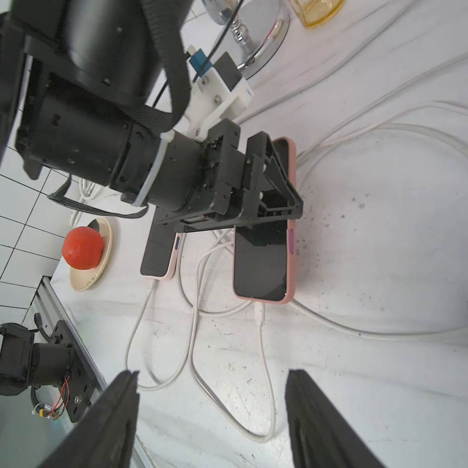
What's the forward offset of the pink-cased phone at 261,263 from the fingertips along the tool axis? Answer: Approximately 141 mm
How much do the fingers need to go left or right to get in line with the pink-cased phone at 261,263? Answer: Right by 41 mm
